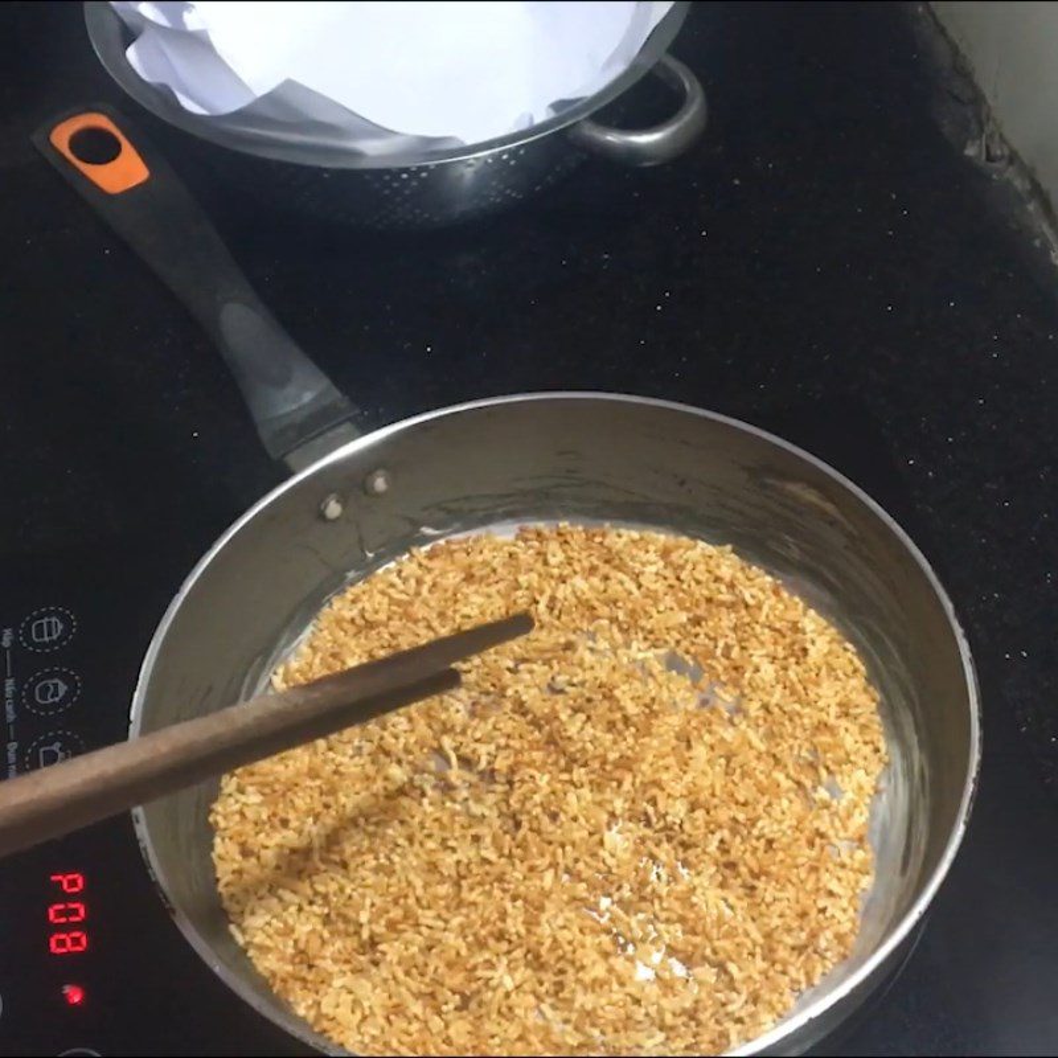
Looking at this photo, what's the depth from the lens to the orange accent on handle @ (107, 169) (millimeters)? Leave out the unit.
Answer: 682
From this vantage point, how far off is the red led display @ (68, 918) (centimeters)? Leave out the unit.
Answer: 56.5
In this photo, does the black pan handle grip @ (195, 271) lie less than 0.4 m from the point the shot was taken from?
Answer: Nope.
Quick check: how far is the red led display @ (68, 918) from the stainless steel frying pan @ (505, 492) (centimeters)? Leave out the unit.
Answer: 20.9
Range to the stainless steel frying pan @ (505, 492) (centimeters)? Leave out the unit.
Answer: 68.4
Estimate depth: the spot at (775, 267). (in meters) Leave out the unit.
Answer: 0.693
